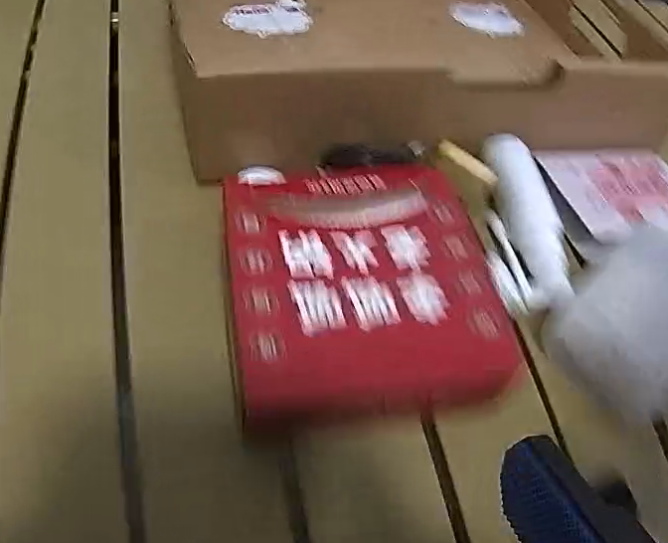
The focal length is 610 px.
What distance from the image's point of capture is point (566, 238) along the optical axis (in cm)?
30.0

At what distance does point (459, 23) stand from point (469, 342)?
0.293m

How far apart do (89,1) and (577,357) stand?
38.8 cm

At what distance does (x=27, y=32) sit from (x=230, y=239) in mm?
260

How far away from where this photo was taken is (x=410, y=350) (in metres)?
0.212

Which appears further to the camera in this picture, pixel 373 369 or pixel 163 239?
pixel 163 239

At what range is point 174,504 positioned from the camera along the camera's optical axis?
0.201m

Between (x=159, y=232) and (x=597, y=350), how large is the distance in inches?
7.84

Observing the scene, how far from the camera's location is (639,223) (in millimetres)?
296

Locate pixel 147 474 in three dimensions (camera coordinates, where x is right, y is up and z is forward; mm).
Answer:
(-65, -74, 205)

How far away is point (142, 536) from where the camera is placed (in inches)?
7.60

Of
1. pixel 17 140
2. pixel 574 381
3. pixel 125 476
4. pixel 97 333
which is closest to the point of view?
pixel 125 476

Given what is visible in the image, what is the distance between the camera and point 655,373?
0.227 meters

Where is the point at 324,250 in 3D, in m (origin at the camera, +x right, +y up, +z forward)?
(-0.004, 0.008, 0.233)

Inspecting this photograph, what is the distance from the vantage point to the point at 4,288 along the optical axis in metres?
0.240

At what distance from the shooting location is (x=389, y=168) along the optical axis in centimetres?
26.4

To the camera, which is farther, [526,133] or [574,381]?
[526,133]

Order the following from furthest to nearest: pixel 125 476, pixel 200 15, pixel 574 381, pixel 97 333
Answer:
pixel 200 15 > pixel 574 381 > pixel 97 333 > pixel 125 476

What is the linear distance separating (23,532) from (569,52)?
462 mm

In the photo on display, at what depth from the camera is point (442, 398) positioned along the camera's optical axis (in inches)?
8.61

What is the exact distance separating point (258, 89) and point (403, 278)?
0.313 feet

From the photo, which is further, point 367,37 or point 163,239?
point 367,37

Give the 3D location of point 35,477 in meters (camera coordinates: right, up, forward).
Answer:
(-0.106, -0.076, 0.196)
